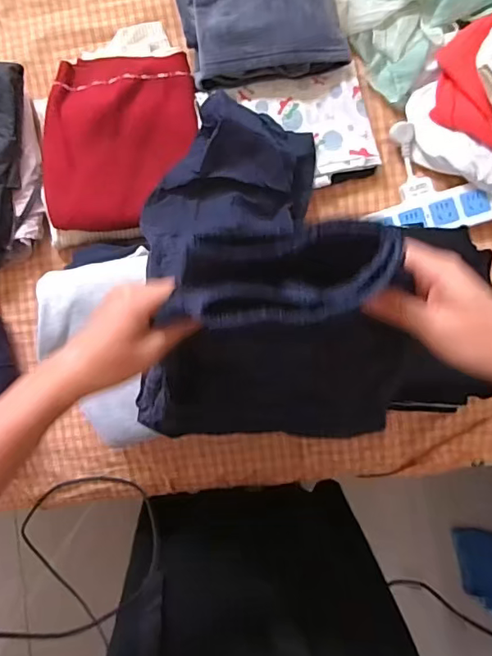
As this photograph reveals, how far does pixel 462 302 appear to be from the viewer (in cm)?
35.5

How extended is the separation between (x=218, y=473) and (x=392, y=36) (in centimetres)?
68.9

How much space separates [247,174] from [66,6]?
1.392 ft

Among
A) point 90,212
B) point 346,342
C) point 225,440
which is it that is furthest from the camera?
point 225,440

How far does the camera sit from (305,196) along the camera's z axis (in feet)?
2.46

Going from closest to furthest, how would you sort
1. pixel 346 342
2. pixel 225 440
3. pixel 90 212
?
pixel 346 342
pixel 90 212
pixel 225 440

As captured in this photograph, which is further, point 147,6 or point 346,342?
point 147,6

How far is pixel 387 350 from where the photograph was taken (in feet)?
1.30

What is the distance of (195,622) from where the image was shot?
0.59m

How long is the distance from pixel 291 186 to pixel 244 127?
0.351ft

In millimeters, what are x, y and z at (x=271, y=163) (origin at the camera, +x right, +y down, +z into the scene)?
(28, -225, 689)

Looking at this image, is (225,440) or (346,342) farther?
(225,440)

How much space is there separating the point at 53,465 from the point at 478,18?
88.4cm

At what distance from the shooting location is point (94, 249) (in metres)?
0.74

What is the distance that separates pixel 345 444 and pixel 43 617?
1.09 meters

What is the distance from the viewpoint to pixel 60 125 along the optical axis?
693mm

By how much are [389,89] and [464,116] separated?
0.11 m

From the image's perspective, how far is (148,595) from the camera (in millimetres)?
657

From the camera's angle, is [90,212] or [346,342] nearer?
[346,342]

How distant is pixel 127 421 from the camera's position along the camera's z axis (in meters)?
0.62

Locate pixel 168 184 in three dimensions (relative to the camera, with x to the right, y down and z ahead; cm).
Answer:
(-10.7, -19.4, 66.2)

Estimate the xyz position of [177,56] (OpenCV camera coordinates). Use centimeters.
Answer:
(-10.5, -41.0, 72.7)

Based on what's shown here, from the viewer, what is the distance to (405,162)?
781 mm
